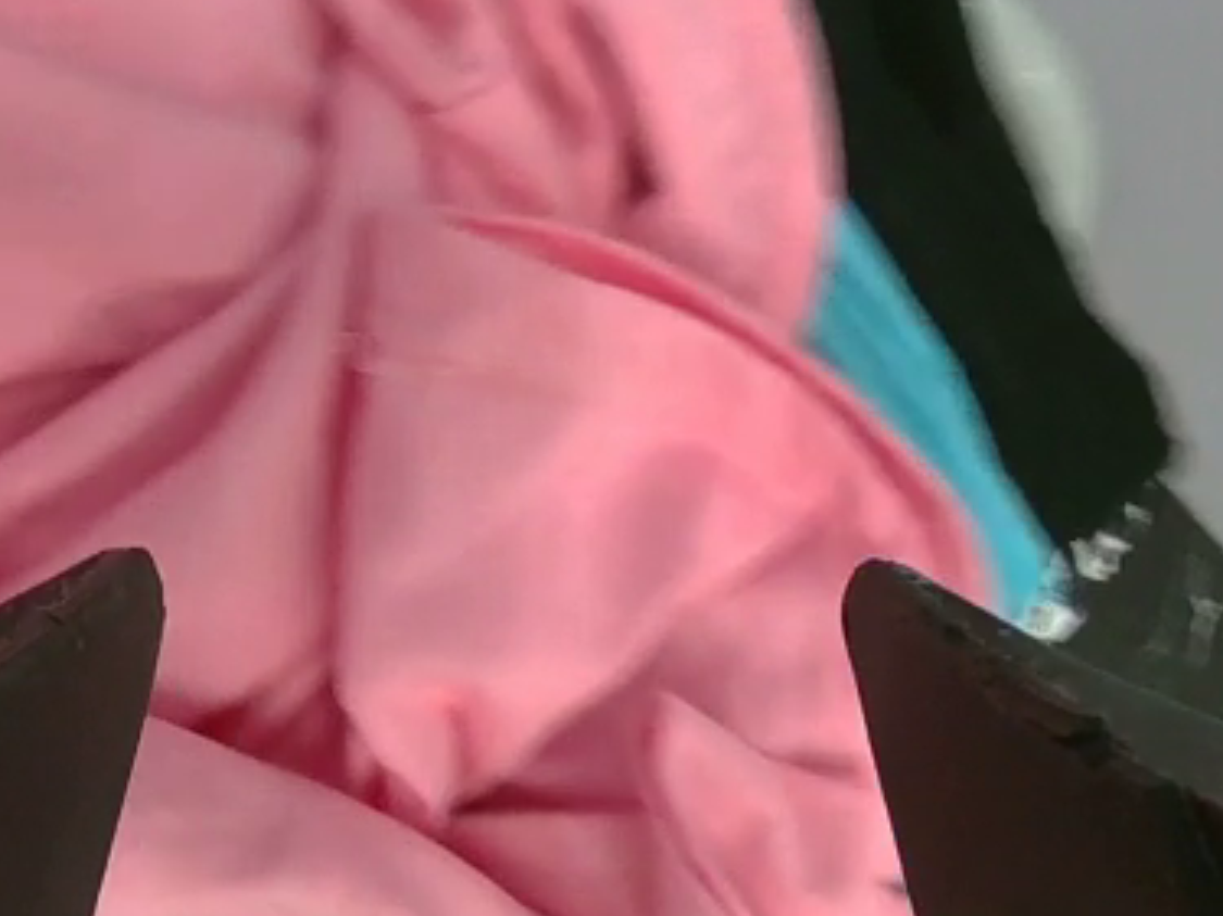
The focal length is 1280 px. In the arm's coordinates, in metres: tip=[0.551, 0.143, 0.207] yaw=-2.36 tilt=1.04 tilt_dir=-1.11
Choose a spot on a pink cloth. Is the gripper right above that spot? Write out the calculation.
Pink cloth: at (360, 278)
Going straight down, the gripper lands at: (348, 587)
Offset right in the image ~ 0.000 m
Offset up in the image ~ 0.047 m
Image right, in the arm's axes = (cos(yaw), sin(yaw)) = (cos(-2.36), sin(-2.36)) = (-0.710, -0.704)
Image up, in the arm's axes = (-sin(yaw), cos(yaw)) = (0.704, -0.710)
Move = offset right * image right + offset up * image up = 0.000 * (-0.710, -0.704) + 0.047 * (0.704, -0.710) = (0.033, -0.033) m
Target = tip + move = (0.551, 0.143) + (0.033, -0.033) = (0.584, 0.110) m
Length of the move = sqrt(0.033**2 + (-0.033)**2) = 0.047 m
Lined up (within 0.02 m)? 0.047 >= 0.02, so no
